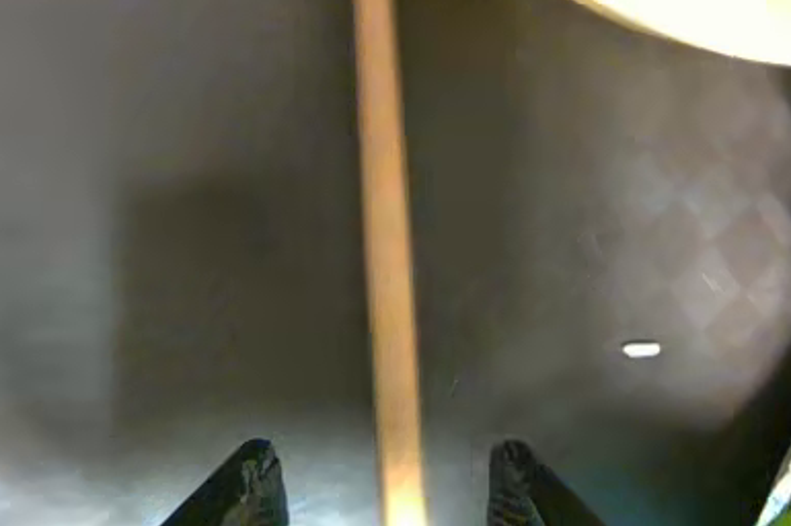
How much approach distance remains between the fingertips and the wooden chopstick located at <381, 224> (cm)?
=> 3.8
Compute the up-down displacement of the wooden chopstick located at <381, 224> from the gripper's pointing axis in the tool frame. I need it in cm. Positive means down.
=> -2.3
